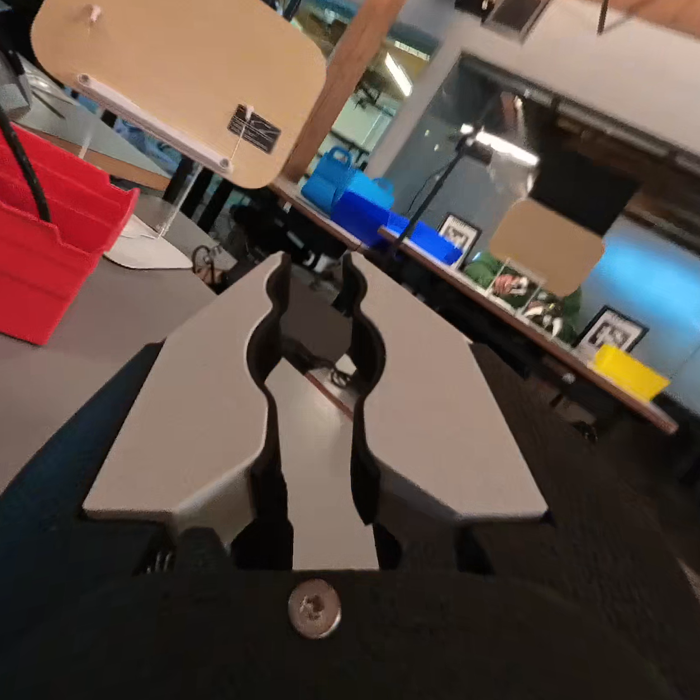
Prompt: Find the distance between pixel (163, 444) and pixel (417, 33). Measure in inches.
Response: 188.9 in or so.

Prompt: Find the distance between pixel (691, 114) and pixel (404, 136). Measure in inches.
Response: 82.6 in or so.

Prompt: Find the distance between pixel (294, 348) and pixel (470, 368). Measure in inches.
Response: 23.1 in or so.

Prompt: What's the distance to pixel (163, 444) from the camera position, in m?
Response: 0.074 m or so.

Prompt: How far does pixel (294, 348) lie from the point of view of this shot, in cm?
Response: 66.7 cm.

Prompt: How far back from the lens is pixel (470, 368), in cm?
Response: Roughly 9.1 cm.

